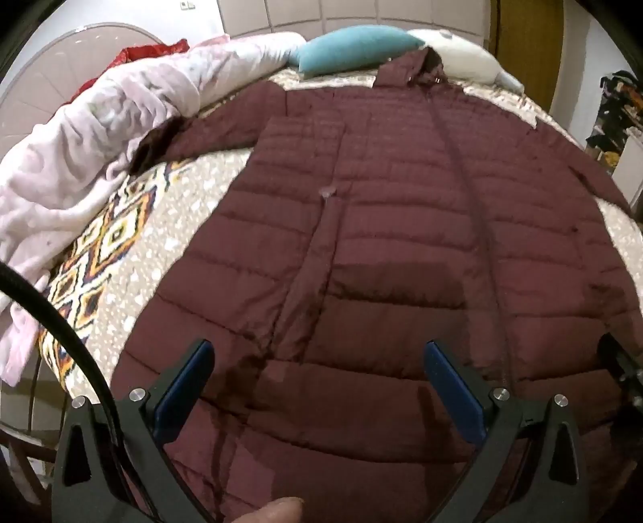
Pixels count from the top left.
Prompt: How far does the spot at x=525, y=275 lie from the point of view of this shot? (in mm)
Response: The depth is 158 millimeters.

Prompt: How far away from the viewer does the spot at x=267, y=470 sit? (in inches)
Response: The spot at x=267, y=470 sits about 4.3 inches away.

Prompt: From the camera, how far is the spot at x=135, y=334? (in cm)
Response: About 16.3 centimeters.

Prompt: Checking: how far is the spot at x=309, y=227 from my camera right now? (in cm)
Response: Somewhere near 21.5 centimeters.

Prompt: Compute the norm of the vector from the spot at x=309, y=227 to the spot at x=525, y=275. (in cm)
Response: Best guess: 19.8 centimeters.

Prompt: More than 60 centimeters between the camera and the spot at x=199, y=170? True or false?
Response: false

